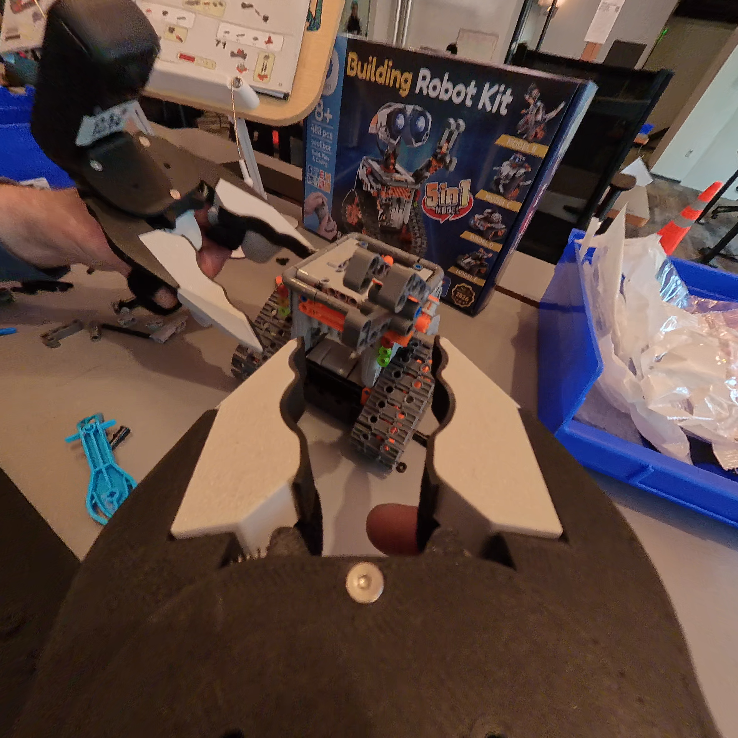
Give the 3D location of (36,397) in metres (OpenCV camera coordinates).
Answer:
(-0.258, 0.022, 0.240)

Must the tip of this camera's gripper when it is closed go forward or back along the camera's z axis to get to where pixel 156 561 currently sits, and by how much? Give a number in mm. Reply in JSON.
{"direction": "back", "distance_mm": 97}

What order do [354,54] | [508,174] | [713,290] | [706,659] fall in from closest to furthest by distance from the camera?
[706,659]
[508,174]
[354,54]
[713,290]

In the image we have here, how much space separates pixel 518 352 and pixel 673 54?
324.96 inches

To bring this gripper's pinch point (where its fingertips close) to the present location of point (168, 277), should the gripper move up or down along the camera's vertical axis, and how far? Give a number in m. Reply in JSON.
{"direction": "up", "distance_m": 0.045}

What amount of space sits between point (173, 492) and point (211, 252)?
0.852ft

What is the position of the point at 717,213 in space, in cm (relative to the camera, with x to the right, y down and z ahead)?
(441.0, -197.3, 391.9)

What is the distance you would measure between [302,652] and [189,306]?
0.222m

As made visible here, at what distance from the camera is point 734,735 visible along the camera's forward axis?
0.164 m

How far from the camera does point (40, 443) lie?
0.217 m

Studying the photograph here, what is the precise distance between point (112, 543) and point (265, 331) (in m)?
0.196

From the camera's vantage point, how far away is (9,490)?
187 mm

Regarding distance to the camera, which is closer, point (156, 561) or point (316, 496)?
point (156, 561)

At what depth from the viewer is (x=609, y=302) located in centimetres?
25.9

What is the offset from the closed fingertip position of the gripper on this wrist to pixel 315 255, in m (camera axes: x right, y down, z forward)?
(-0.038, -0.066, 0.067)

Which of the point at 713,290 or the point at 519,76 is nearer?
the point at 519,76

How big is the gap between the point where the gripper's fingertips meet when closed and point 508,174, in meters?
0.272

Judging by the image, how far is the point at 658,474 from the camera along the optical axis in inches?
8.64

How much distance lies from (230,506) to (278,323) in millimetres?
194

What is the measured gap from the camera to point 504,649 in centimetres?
4.3

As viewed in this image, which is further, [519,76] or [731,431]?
[519,76]

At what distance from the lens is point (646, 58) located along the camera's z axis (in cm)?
497.1

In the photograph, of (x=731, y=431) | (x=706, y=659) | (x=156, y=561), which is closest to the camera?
(x=156, y=561)

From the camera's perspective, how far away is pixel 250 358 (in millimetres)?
247

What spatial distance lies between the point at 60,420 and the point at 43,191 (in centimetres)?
16.8

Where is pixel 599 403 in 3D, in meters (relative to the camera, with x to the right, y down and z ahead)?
(0.231, 0.034, 0.310)

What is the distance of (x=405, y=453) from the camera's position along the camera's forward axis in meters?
0.253
